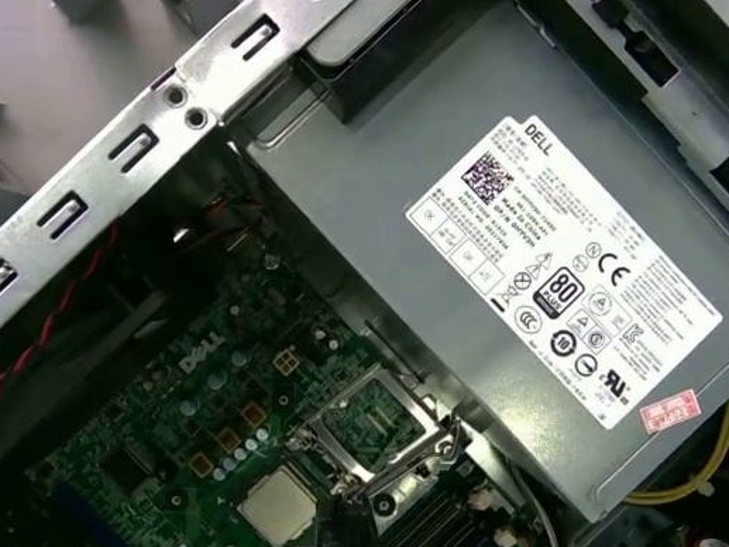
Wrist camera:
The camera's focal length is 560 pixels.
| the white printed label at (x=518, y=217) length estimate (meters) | 0.078 |
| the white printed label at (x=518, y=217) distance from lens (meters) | 0.143 |
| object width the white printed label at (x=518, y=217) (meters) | 0.042 |
